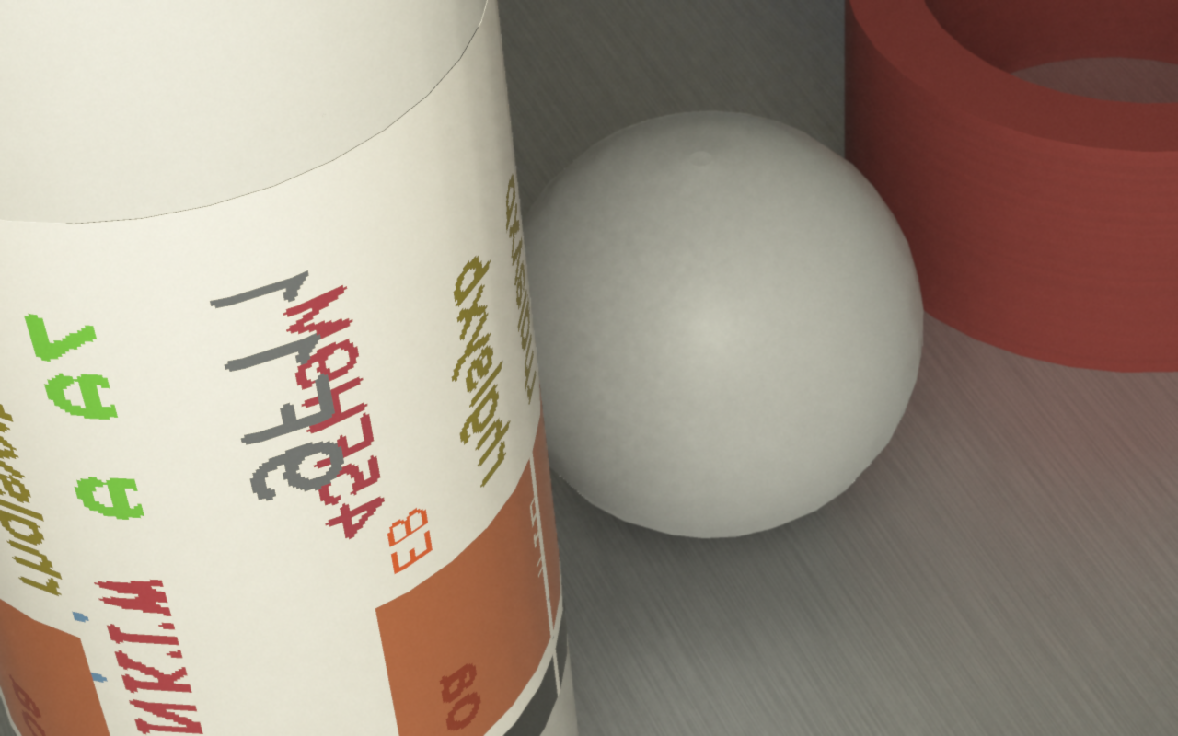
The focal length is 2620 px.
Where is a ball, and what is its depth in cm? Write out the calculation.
Position in the image: (718, 323)
Endpoints: (705, 111), (752, 532)
Apparent size = sqrt((752 - 705)^2 + (532 - 111)^2) = 424 px
Physical size ≈ 6.4 cm
Depth = focal length * physical size / apparent size = 2620 * 6.4 / 424 = 39.5 cm
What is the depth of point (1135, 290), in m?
0.43
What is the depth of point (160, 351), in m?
0.27
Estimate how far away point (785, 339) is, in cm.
37.8
